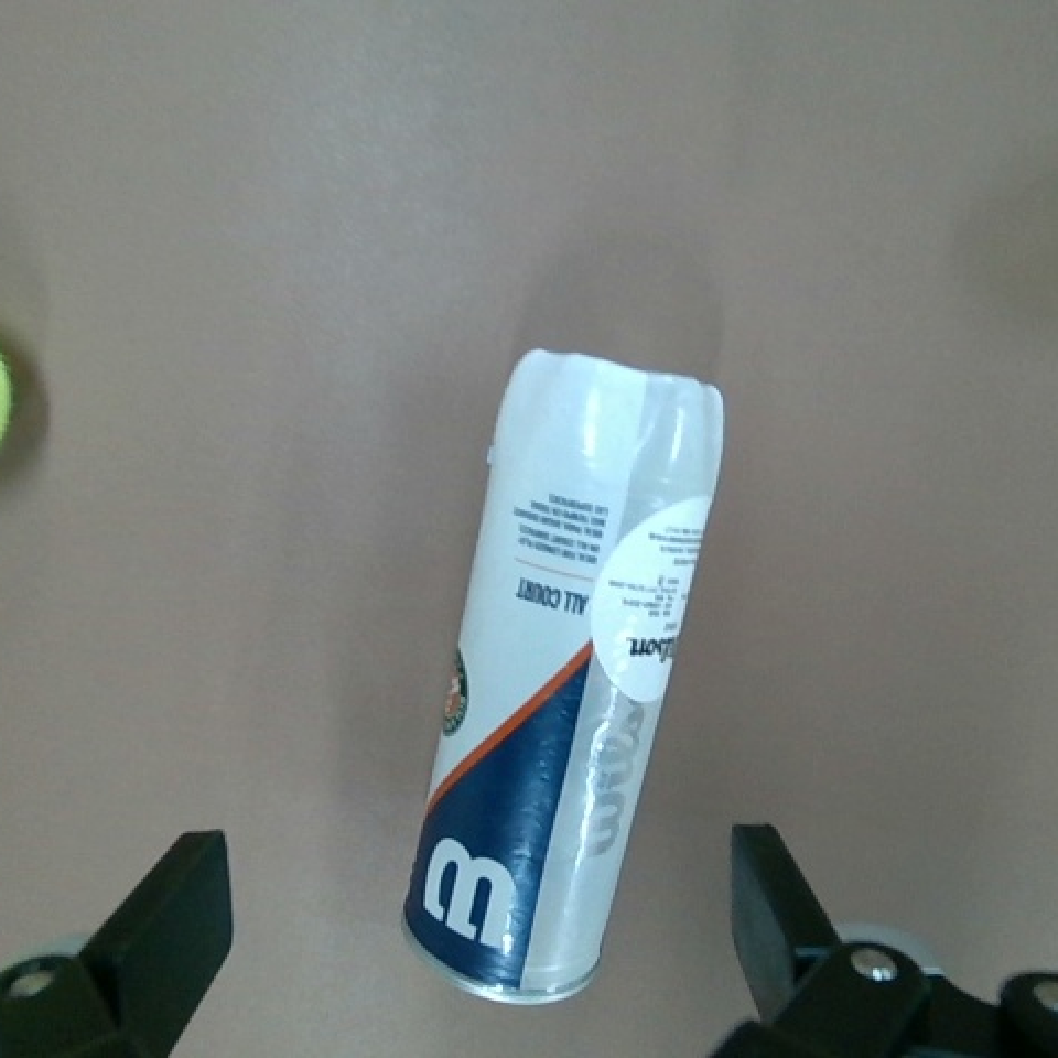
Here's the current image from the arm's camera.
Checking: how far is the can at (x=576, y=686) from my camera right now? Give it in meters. The can at (x=576, y=686) sits about 0.266 meters away.
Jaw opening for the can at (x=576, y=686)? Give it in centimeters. It's about 6.8 centimeters across.
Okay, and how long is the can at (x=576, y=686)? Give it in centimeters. I'd guess 20.9 centimeters.
